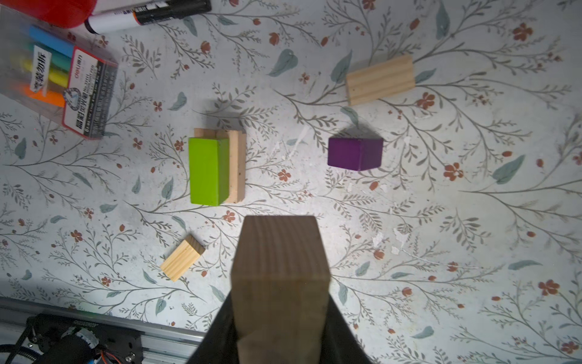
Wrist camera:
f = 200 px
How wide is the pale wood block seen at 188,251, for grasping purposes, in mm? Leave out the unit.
29
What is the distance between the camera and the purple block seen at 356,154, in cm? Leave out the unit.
20.2
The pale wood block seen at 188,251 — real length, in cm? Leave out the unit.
6.3
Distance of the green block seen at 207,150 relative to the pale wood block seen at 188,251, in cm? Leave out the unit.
14.7
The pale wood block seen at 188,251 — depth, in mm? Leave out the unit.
268
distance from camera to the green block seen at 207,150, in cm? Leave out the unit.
19.0
